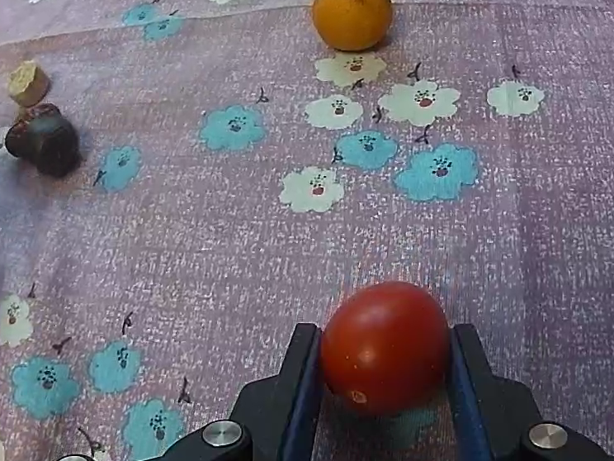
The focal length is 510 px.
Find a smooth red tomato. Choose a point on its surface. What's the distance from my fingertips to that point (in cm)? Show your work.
Where the fingertips would meet: at (383, 348), depth ≈ 12.9 cm
Smooth red tomato: at (385, 340), depth ≈ 10.2 cm
Forward = object depth − fingertip depth = 10.2 − 12.9 = -2.7 cm
Right of the fingertips ≈ 0.0 cm
Down from the fingertips ≈ -0.9 cm
Straight-line distance = √(forward² + right² + down²) = √((-2.7)² + 0.0² + (-0.9)²) = 2.8 cm
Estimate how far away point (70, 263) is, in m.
0.151
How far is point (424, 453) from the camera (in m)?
0.113
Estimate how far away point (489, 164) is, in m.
0.160
